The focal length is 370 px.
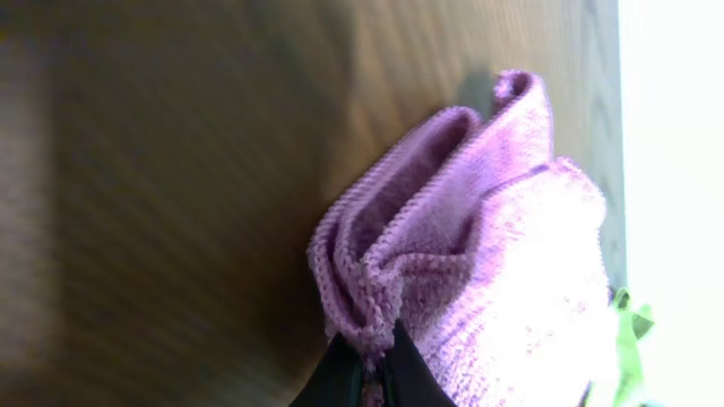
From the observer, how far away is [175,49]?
7.1 centimetres

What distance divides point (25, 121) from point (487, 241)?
0.381 ft

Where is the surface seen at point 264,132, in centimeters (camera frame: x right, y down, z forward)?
(-2.4, -1.7, 8.8)

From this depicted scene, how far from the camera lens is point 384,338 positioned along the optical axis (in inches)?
3.02

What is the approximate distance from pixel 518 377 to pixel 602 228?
332 mm

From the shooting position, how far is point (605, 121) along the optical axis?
1.143 feet

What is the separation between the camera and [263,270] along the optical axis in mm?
93

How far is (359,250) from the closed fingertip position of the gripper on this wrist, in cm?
2.2

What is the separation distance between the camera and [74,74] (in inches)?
2.39

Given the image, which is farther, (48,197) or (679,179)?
(679,179)

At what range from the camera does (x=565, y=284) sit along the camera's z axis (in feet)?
0.507

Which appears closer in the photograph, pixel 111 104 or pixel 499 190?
pixel 111 104

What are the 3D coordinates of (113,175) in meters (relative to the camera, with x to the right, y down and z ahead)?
(-0.046, -0.005, 0.067)

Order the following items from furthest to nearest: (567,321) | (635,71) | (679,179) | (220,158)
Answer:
(679,179) → (635,71) → (567,321) → (220,158)

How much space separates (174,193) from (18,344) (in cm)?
3.5

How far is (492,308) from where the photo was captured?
12.9cm

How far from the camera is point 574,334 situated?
16.3 centimetres

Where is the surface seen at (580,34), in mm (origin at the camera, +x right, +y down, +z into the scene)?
(154, -120, 257)

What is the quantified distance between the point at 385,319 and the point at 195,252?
44mm

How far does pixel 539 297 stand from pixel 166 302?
0.132 metres

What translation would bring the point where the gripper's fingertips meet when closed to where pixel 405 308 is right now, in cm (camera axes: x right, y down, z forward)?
(1.2, -0.6, 0.5)

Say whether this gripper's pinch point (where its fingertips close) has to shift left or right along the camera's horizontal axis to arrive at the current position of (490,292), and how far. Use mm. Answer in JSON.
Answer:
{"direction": "right", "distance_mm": 45}

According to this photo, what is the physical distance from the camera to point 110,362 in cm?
7.0

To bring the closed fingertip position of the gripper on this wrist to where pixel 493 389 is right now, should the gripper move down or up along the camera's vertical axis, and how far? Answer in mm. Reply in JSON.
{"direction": "down", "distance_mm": 33}

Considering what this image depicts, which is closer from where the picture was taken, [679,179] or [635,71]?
[635,71]

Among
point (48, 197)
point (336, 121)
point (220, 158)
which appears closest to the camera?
point (48, 197)

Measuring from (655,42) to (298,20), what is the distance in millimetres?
425
